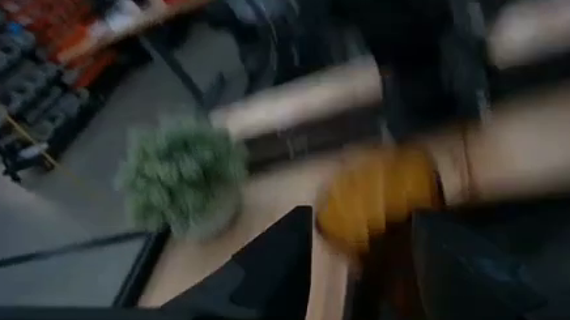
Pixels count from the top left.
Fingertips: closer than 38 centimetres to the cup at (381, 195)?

Yep.

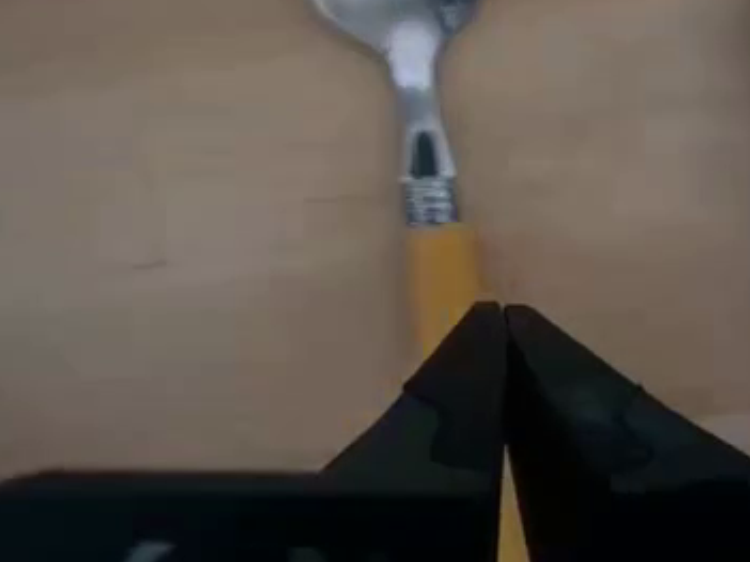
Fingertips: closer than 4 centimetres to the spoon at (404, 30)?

Nope.

